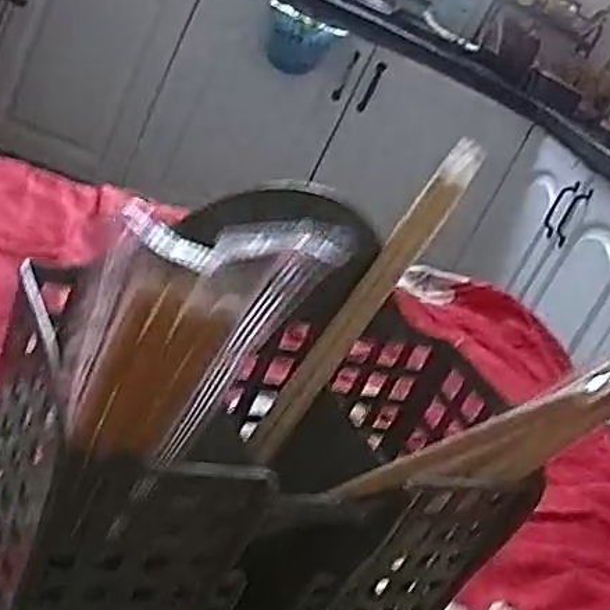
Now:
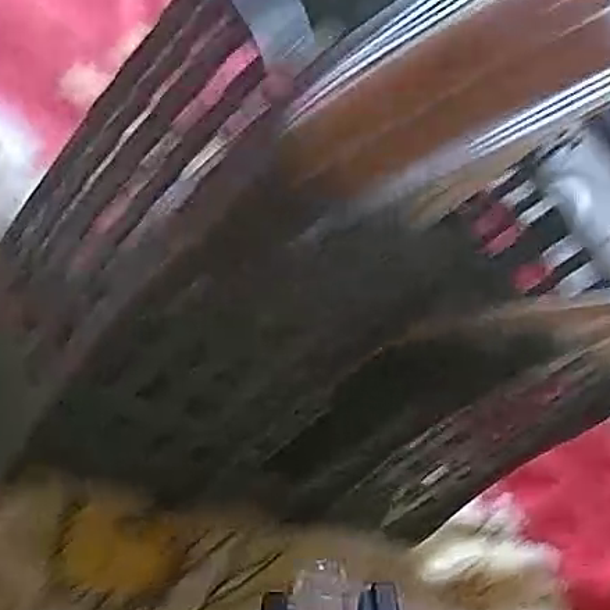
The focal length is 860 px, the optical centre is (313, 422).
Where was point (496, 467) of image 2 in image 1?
[445, 590]
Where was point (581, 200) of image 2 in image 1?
[606, 253]
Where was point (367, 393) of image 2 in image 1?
[265, 580]
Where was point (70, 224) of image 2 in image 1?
out of view
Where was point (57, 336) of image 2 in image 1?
out of view
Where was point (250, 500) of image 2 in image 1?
out of view
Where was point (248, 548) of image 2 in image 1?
out of view
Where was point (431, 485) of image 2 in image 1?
out of view
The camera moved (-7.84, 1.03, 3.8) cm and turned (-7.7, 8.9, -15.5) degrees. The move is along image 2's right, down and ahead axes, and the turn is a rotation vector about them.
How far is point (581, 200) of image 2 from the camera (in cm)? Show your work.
Match in image 1: (606, 253)
Lens distortion: too large to triangulate
Depth by eye ≈ 135.4 cm
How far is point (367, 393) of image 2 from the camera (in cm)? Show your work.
Match in image 1: (265, 580)
Lens distortion: small
Without the rotation = (265, 580) rotated by (7.7, -8.9, 15.5) degrees = (106, 429)
Parallax in x = 106 - 367 = -261 px
Pixels from centre = 106 - 313 = -207 px
Depth = (focal length × move right - pixels from centre × move ahead) / parallax = (860 × (-7.84) - (-207) × 3.8) / (-261) = (-6742.4 - (-786.6)) / (-261) = -5955.8 / (-261) = 22.8 cm
